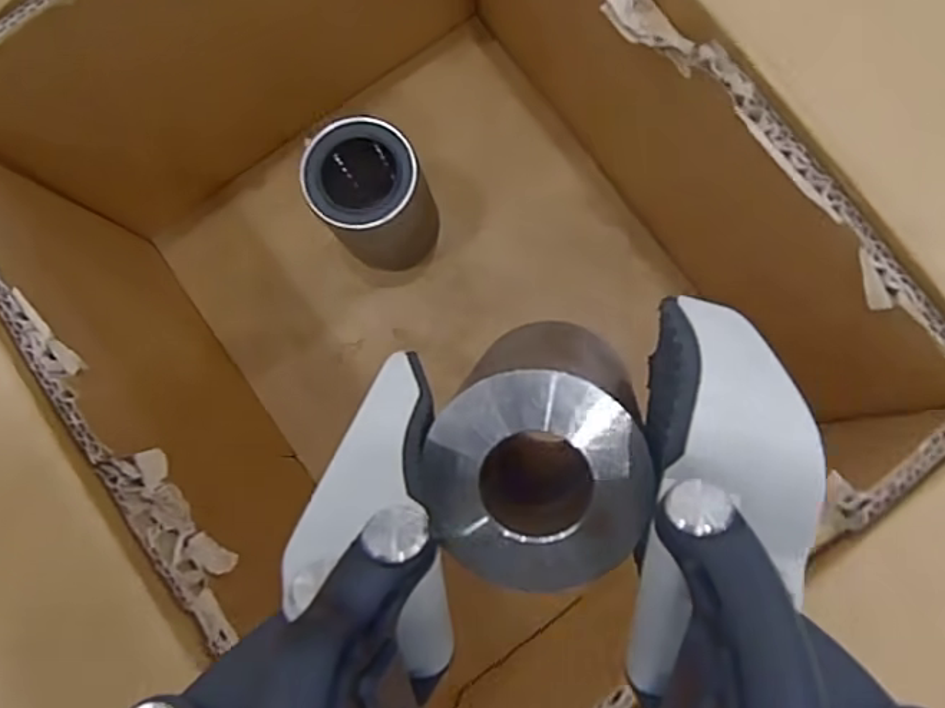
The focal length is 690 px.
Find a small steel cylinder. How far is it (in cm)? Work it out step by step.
Position in the image: (360, 168)
Edge pixels: (332, 228), (417, 156)
Size in pixels = sqrt((417 - 332)**2 + (228 - 156)**2) = 111 px
True size ~ 4.8 cm
Distance = focal length * true size / size in pixels = 690 * 4.8 / 111 = 29.8 cm
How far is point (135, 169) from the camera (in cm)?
31.2
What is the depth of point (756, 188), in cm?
23.8
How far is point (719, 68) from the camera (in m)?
0.217
